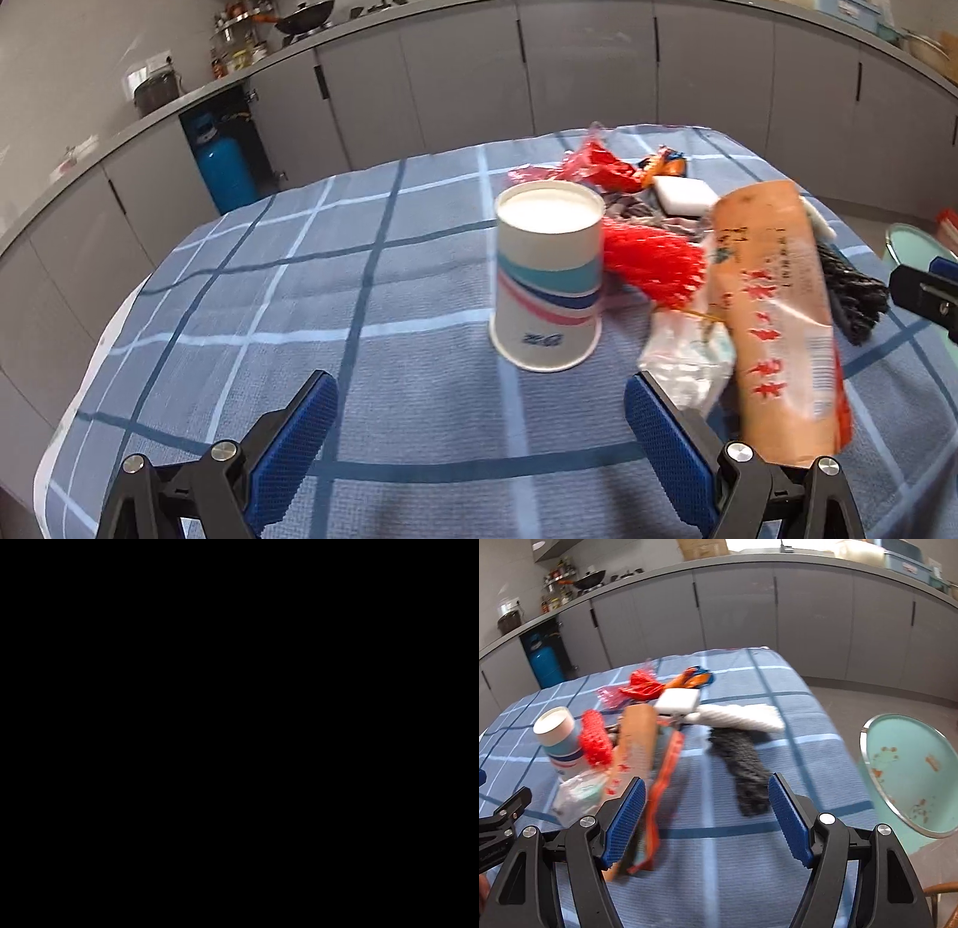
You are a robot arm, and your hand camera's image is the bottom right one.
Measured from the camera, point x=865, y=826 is 16 centimeters away.
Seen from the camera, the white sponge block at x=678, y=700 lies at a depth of 30 centimeters.
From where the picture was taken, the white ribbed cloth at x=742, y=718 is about 23 centimeters away.
